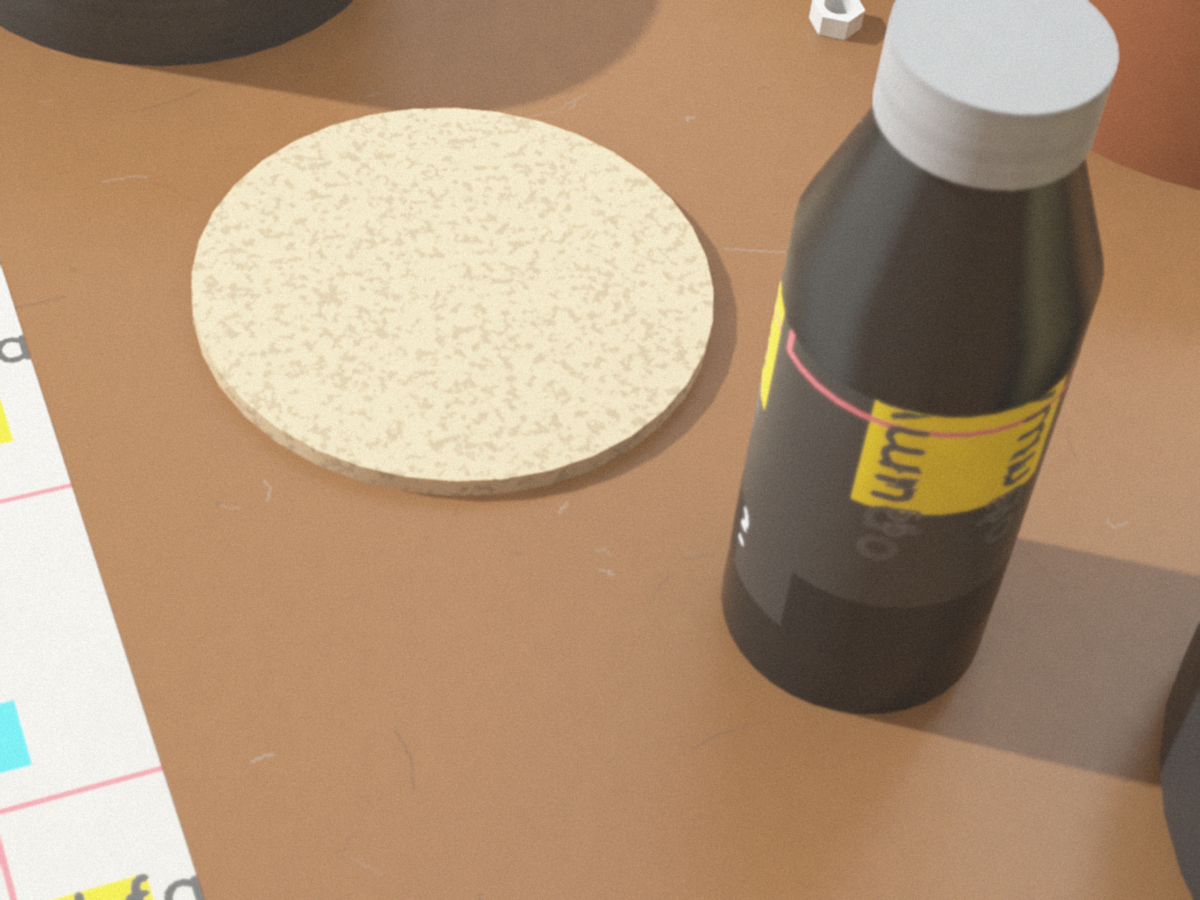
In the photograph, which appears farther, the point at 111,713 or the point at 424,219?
the point at 424,219

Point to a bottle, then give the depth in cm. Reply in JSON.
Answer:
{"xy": [921, 354], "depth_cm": 32.6}

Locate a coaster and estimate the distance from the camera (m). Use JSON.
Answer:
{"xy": [452, 301], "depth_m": 0.437}

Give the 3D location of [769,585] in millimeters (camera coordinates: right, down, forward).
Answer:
(27, 21, 377)

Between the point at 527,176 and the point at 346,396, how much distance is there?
0.067 m

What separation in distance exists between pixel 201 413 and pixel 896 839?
14.1 centimetres

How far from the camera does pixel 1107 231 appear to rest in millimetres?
469

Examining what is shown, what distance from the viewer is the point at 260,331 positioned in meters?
0.428

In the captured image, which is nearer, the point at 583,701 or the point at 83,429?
the point at 583,701

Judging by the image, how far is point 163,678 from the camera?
38.3 cm

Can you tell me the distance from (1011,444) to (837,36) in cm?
17.9

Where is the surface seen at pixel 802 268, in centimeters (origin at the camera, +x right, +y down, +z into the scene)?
(2.8, -2.5, 33.4)

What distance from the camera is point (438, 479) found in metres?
0.409

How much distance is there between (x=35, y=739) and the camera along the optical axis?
373 millimetres

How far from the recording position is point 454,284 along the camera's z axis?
17.31 inches

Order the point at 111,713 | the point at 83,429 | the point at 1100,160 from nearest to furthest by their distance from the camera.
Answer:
the point at 111,713 → the point at 83,429 → the point at 1100,160

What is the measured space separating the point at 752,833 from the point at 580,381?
0.307ft

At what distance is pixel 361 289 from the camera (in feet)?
1.433

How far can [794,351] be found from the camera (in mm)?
344
